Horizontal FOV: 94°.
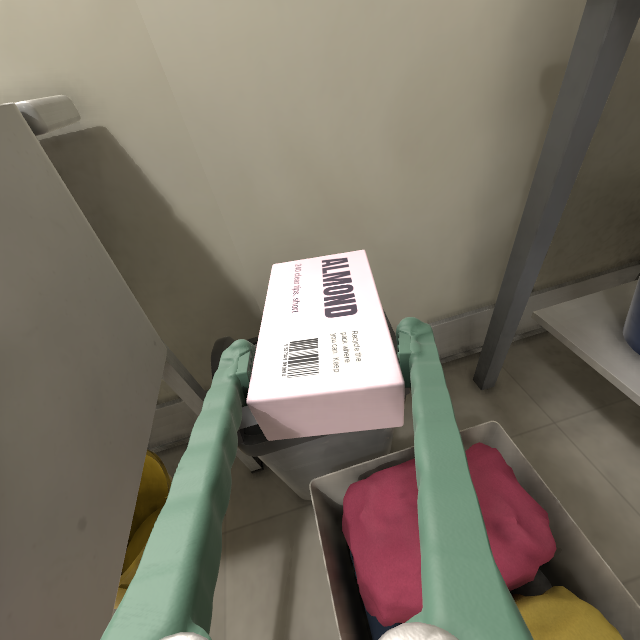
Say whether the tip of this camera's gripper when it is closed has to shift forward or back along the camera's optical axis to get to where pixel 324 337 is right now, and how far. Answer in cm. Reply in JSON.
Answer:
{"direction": "back", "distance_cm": 2.1}

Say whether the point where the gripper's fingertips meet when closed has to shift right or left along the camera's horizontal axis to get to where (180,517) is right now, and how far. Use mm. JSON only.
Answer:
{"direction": "left", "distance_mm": 36}

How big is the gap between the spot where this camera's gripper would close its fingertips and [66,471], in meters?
0.249

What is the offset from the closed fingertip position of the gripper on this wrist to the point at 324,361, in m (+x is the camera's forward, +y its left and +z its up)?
(-0.033, 0.002, -0.003)

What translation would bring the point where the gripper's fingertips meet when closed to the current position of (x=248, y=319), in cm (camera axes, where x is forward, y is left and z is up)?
(55.8, 18.0, 1.8)

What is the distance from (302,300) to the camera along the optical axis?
179 mm

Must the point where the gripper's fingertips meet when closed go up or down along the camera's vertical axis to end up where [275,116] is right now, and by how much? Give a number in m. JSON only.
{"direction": "up", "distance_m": 0.348}

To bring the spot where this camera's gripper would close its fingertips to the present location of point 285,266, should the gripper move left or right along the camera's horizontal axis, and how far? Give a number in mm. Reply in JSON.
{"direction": "left", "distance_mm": 28}

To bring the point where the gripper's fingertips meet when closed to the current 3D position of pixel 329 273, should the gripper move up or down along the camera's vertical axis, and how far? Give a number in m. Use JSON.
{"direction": "up", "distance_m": 0.048}

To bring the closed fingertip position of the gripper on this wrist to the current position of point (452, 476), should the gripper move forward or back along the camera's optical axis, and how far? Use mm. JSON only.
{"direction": "back", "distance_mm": 104}

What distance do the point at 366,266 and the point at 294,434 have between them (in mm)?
113

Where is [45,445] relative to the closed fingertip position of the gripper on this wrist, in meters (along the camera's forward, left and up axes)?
(0.059, 0.218, -0.081)

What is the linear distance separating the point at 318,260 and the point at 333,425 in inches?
4.59

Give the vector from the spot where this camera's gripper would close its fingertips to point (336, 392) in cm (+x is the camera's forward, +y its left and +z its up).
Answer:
(-4.7, -0.3, -1.4)

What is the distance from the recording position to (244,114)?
472 mm

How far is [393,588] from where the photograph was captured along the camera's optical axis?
0.361 metres

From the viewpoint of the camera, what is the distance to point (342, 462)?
0.638 meters

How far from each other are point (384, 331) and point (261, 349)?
6.3 cm

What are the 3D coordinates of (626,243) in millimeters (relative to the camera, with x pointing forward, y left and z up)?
(883, -912, 228)

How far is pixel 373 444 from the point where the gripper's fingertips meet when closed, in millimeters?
510
